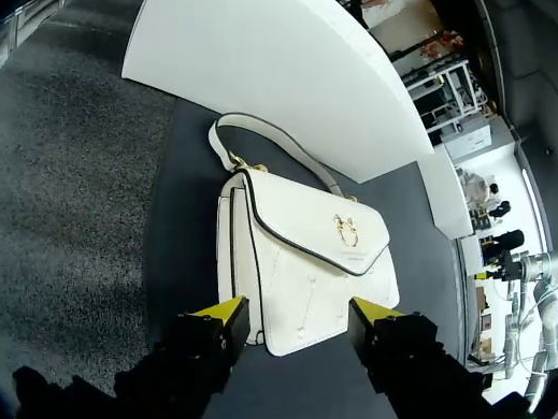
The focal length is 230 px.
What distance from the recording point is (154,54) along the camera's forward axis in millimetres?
142

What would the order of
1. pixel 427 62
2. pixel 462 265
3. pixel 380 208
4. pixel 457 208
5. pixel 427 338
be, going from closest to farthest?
1. pixel 427 338
2. pixel 380 208
3. pixel 457 208
4. pixel 462 265
5. pixel 427 62

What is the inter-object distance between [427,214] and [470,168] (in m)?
5.290

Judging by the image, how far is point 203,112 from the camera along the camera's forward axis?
22.1 cm

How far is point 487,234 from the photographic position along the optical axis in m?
3.275

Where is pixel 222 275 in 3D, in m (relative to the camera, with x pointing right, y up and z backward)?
(-0.040, -0.045, -0.150)

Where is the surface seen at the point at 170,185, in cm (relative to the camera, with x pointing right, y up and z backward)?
(-9.3, 2.1, -17.8)

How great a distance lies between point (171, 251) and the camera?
162 millimetres

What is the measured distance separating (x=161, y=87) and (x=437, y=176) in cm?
95.5

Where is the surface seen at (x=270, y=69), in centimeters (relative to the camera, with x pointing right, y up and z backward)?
(-1.0, 12.9, -18.1)

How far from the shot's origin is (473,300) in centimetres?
133.3

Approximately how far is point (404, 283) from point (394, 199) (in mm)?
199

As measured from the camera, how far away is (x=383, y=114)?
0.764ft

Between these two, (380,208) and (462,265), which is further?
(462,265)

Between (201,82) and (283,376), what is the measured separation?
0.295m

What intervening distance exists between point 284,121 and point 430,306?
601 millimetres

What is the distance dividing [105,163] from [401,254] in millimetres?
509

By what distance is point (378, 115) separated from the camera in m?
0.236

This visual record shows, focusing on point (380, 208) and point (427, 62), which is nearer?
point (380, 208)

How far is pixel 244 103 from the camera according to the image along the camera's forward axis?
219 millimetres

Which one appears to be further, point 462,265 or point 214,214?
point 462,265

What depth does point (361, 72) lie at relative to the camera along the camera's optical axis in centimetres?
18.3

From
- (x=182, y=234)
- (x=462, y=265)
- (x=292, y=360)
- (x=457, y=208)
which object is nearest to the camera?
(x=182, y=234)
